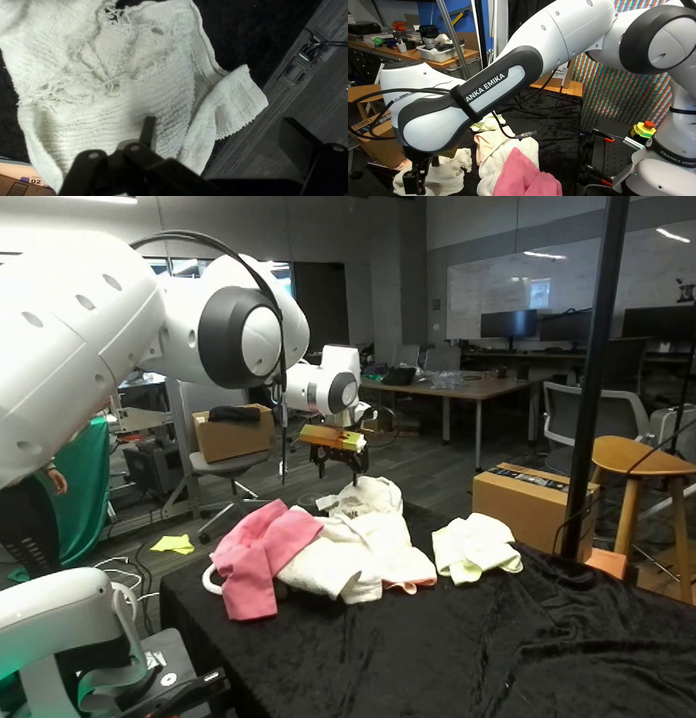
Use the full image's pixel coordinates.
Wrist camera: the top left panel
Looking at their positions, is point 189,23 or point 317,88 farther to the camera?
point 317,88

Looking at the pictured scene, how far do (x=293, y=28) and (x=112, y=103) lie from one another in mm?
195

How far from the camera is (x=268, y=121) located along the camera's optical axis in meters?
1.51

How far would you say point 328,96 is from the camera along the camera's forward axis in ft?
4.88

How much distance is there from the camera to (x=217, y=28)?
0.22 metres

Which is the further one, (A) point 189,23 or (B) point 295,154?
(A) point 189,23

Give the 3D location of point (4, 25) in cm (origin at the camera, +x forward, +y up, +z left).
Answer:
(18.2, 5.7, 13.4)

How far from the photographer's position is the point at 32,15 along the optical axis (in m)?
0.18

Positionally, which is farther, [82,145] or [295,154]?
[82,145]

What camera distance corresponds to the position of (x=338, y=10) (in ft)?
4.00

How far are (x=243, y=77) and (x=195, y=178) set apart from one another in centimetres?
16.7

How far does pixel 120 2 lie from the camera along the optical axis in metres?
0.20

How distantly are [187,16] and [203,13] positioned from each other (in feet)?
0.09

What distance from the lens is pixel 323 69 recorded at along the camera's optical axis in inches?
54.46

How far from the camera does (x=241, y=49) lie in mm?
237

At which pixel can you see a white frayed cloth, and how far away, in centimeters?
(99, 83), 19.1 centimeters

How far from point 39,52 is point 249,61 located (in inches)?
7.89

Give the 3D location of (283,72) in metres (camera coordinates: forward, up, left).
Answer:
(1.348, 0.151, -0.643)
